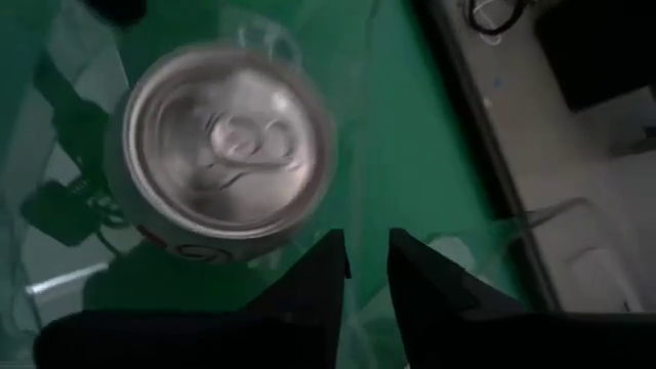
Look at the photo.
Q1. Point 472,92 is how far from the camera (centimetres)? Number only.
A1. 31.5

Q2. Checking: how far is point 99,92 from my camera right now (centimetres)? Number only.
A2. 19.4

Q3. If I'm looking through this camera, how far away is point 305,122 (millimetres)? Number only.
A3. 110

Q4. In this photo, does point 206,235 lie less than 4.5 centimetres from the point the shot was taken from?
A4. Nope

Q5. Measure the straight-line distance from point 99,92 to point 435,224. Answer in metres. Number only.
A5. 0.256

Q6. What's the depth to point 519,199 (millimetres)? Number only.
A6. 320

